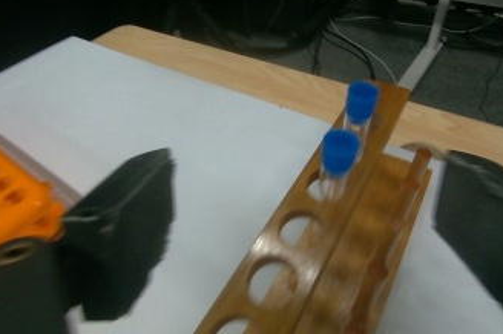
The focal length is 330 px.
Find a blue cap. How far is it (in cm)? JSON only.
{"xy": [335, 166], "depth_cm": 15.1}
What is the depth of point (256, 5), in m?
1.461
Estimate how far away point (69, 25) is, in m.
1.127
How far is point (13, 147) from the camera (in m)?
0.357
